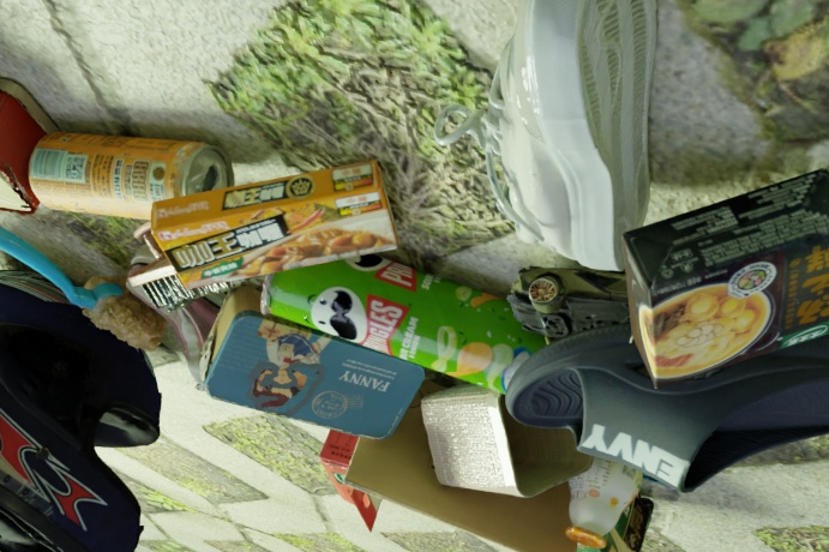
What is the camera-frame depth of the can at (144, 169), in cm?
78.6
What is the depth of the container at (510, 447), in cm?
90.6
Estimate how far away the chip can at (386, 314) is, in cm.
81.5
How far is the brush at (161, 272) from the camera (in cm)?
85.8
